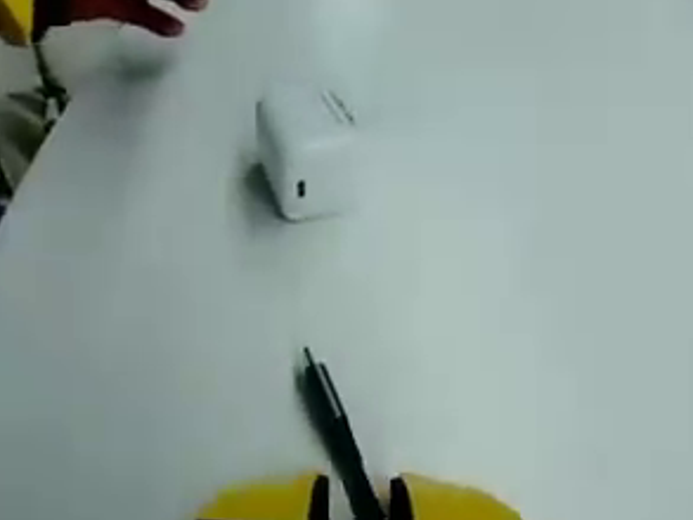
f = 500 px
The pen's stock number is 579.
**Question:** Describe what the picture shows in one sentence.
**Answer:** A black pen is at the gripper's fingers above a white surface, with a white boxy adapter further away and part of a hand in the top left corner.

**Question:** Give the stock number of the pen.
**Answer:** Stock number 579

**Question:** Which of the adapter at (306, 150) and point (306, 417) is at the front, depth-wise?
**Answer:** Point (306, 417).

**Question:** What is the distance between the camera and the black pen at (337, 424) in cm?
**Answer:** Approximately 13.9 cm.

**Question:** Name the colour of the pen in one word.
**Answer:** Black

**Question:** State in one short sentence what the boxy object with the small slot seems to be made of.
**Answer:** It seems to be made of plastic.

